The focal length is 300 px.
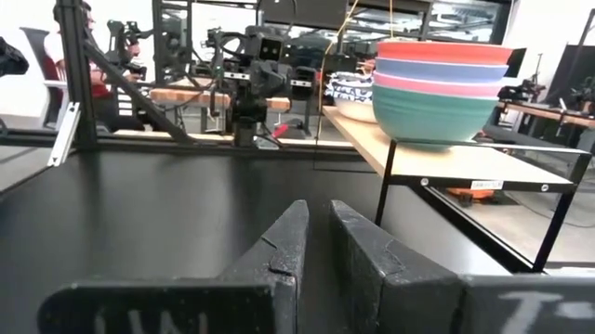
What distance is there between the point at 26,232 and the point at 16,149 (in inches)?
14.09

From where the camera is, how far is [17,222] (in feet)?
1.28

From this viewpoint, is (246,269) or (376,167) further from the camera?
(376,167)

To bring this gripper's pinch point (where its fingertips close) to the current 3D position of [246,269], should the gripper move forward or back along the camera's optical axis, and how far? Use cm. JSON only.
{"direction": "back", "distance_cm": 4.9}

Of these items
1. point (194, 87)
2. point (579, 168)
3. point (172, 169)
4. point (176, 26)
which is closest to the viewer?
point (579, 168)

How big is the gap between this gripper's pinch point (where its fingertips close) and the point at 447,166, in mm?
250

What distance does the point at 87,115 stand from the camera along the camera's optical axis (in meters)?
0.65

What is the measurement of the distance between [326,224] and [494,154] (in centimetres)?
23.2

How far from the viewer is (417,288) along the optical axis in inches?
1.92

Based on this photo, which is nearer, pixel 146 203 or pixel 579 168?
pixel 579 168

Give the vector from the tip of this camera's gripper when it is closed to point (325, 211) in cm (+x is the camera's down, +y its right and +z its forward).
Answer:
(5.6, 3.9, 37.9)

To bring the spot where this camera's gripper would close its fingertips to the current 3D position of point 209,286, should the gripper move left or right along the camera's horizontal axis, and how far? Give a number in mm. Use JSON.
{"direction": "left", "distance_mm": 20}

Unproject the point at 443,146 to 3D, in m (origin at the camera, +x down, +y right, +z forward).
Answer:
(-0.022, 0.174, 0.352)

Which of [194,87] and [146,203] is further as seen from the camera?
[194,87]

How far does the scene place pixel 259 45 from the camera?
52.5 centimetres

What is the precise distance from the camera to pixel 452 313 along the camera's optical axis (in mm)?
38

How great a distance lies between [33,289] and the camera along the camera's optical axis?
29.7 centimetres

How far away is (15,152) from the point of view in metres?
0.60

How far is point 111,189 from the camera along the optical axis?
1.630ft

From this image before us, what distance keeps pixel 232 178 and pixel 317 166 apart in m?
0.19

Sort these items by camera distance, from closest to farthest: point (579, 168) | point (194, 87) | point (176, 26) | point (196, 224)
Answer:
point (579, 168) < point (196, 224) < point (194, 87) < point (176, 26)

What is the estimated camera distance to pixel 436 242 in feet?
1.35

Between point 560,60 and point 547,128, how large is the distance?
693mm

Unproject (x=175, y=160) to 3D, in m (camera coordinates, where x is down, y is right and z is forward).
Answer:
(-0.009, -0.252, 0.632)

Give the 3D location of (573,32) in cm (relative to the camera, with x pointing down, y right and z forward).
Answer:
(-133.3, 278.2, 299.2)

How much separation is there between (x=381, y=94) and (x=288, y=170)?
323 millimetres

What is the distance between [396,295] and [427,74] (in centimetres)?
30.0
